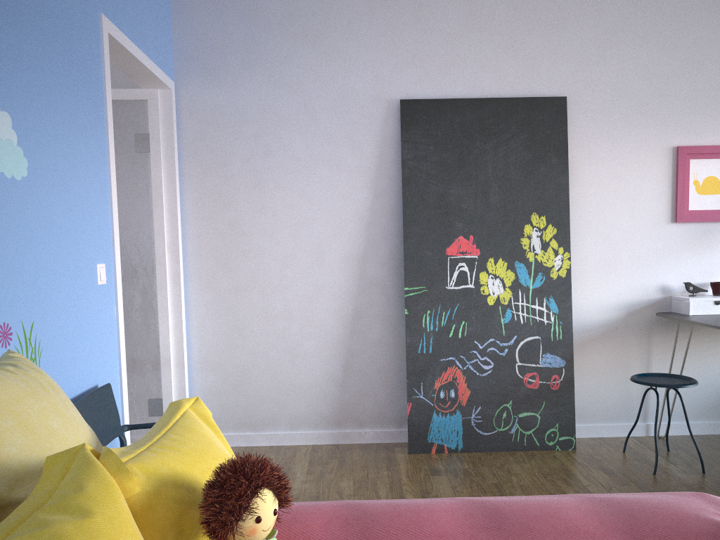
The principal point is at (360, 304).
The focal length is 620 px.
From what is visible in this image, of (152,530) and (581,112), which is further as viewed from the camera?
(581,112)

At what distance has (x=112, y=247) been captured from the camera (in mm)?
2571

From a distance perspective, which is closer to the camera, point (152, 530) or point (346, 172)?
point (152, 530)

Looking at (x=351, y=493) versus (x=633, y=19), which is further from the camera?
(x=633, y=19)

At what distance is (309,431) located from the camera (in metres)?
3.75

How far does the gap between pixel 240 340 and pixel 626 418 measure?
93.4 inches

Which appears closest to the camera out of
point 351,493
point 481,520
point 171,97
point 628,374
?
point 481,520

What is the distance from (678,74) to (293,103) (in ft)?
7.31

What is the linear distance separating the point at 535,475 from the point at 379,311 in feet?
4.11

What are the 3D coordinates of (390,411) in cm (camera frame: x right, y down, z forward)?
(18, 65, 374)

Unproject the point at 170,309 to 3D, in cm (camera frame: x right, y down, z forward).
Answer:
(-109, 3, 358)

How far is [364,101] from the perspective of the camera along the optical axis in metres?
3.58

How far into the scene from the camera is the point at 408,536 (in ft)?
4.95

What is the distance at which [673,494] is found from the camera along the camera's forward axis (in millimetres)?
1802

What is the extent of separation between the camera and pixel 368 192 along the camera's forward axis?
3629mm

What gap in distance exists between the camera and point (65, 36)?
7.16 feet

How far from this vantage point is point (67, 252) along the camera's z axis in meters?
2.17

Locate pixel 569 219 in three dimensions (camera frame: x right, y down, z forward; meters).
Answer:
(1.20, -0.49, 3.56)

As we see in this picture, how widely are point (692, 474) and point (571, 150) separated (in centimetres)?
187

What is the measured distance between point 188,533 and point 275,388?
8.28 feet

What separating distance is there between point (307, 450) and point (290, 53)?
2.29 m

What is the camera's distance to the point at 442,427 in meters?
3.54

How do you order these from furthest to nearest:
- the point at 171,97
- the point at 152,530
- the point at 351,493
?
the point at 171,97 > the point at 351,493 > the point at 152,530
